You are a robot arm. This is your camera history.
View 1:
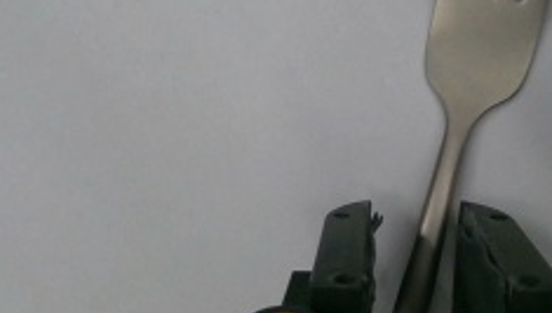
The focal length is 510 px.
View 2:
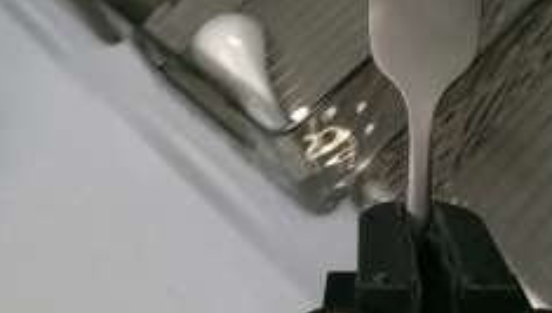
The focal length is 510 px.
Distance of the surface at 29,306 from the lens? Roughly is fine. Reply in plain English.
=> That's 27 cm.
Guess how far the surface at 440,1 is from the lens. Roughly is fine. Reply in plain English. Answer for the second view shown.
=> 9 cm or so.
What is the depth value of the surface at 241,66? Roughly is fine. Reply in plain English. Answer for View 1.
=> The depth is 13 cm.
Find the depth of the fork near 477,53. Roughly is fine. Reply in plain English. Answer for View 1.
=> About 11 cm.
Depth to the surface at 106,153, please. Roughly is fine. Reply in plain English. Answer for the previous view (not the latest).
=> Approximately 14 cm.
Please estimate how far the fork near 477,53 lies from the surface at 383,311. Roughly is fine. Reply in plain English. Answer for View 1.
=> approx 6 cm
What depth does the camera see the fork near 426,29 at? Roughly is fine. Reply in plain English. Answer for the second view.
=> Looks like 9 cm.
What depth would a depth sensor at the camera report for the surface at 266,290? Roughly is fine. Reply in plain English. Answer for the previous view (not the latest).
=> Close to 12 cm.
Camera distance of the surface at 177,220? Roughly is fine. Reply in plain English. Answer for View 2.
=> Around 28 cm.
